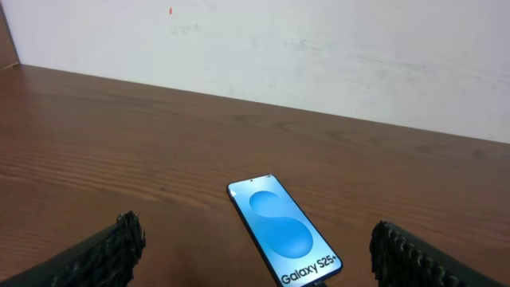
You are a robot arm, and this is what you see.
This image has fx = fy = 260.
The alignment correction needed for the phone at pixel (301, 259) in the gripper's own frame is 4.7cm to the right and 15.4cm down.
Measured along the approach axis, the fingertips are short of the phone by 11.7cm.
